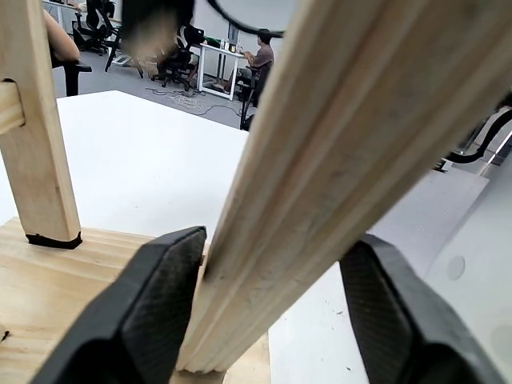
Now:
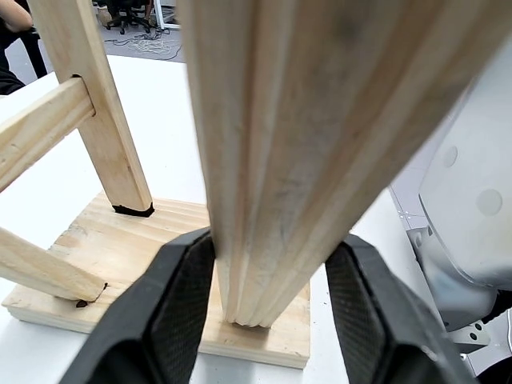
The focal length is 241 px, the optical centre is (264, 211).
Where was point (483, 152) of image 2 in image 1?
[498, 273]
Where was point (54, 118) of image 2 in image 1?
out of view
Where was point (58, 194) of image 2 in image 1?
[0, 214]
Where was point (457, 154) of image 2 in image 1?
[464, 266]
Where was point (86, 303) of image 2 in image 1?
out of view
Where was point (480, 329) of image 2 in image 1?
out of view
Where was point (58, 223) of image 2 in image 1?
out of view
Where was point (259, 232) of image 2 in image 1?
moved
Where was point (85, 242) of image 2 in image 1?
out of view
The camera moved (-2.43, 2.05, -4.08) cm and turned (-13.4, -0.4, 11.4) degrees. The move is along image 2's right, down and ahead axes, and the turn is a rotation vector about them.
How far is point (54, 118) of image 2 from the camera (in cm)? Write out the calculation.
Match in image 1: out of view, so can't triangulate
Depth by eye ≈ 12.8 cm
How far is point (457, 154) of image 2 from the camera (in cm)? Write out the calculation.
Match in image 1: (464, 266)
Lens distortion: small
Corrected for the turn = (464, 266) rotated by (13.4, 0.4, -11.4) degrees = (467, 169)
Parallax in y = 169 - 154 = 15 px
Pixels from centre = 169 - 211 = -42 px
Depth = (focal length × move down - pixels from centre × move ahead) / parallax = (241 × 2.05 - (-42) × (-4.08)) / 15 = (494.05 - 171.36) / 15 = 322.69 / 15 = 21.5 cm
